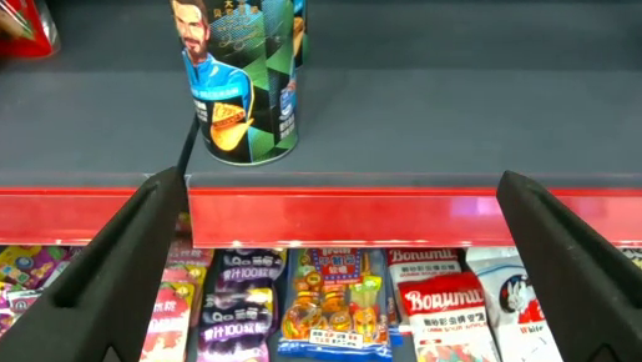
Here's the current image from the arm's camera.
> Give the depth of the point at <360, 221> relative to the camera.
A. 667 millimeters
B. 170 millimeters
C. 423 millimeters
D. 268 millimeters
D
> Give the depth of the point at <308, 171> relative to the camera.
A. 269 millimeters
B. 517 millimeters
A
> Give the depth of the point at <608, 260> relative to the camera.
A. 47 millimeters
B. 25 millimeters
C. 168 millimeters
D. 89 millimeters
D
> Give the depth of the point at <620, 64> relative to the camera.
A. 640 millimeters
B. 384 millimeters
B
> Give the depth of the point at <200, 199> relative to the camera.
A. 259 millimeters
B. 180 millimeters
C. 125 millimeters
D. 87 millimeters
A
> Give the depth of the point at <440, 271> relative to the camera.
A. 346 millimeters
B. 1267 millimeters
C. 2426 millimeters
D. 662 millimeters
D
